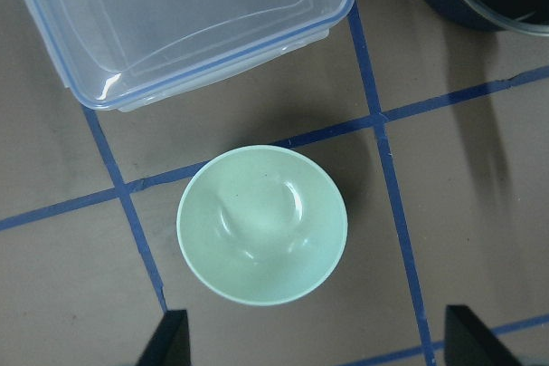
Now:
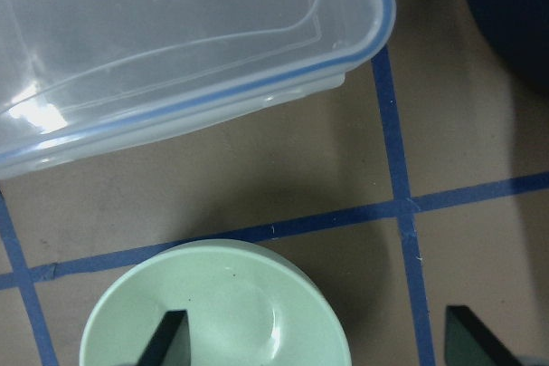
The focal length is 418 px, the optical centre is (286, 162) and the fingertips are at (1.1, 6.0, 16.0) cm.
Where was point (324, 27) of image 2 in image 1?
[315, 1]
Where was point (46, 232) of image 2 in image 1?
[136, 157]
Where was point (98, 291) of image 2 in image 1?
[174, 194]
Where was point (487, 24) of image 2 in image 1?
out of view
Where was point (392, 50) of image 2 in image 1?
[361, 10]
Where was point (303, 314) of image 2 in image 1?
[314, 193]
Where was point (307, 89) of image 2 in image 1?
[307, 40]
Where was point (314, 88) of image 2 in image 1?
[311, 39]
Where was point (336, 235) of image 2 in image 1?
[332, 142]
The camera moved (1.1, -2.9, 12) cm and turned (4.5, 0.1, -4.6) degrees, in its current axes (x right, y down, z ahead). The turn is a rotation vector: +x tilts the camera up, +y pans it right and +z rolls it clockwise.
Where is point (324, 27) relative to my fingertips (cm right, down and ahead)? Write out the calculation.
In image 1: (315, 1)
Lens distortion: small, but the parallax is too slight for a reliable depth
Depth by eye ≈ 23.0 cm
Right of the camera = (x - centre x) × depth / focal length = (324 - 286) × 23.0 / 418 = 2.1 cm
Down from the camera = (y - centre y) × depth / focal length = (27 - 162) × 23.0 / 418 = -7.4 cm
Offset = (right, down, depth) - fingertips = (2.1, -7.4, 23.0) - (1.1, 6.0, 16.0) = (1.0, -13.4, 7.0) cm
Between the fingers? no
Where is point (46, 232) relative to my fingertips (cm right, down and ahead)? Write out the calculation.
In image 1: (136, 157)
Lens distortion: small
With the camera's turn undone = (136, 157) rotated by (-4.5, -0.1, 4.6) degrees = (135, 178)
Disparity in x = 135 - 46 = 89 px
Pixels from centre = 135 - 286 = -151 px
Depth = (focal length × move right - pixels from centre × move ahead) / disparity = (418 × 1.1 - (-151) × 12) / 89 = (459.8 - (-1812)) / 89 = 2271.8 / 89 = 25.5 cm
Right of the camera = (x - centre x) × depth / focal length = (46 - 286) × 25.5 / 418 = -14.6 cm
Down from the camera = (y - centre y) × depth / focal length = (232 - 162) × 25.5 / 418 = 4.3 cm
Offset = (right, down, depth) - fingertips = (-14.6, 4.3, 25.5) - (1.1, 6.0, 16.0) = (-15.7, -1.7, 9.5) cm
Between the fingers? no
